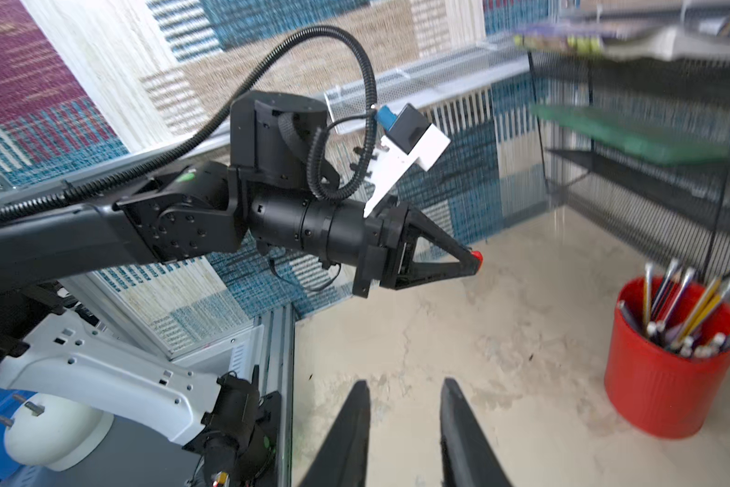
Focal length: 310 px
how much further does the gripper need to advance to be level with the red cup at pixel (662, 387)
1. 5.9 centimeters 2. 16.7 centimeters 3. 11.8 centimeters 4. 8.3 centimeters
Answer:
2. 16.7 centimeters
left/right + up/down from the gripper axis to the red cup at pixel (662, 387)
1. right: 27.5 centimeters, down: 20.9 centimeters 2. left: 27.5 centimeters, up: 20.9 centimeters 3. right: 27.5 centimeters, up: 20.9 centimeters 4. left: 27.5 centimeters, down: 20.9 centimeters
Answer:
1. right: 27.5 centimeters, down: 20.9 centimeters
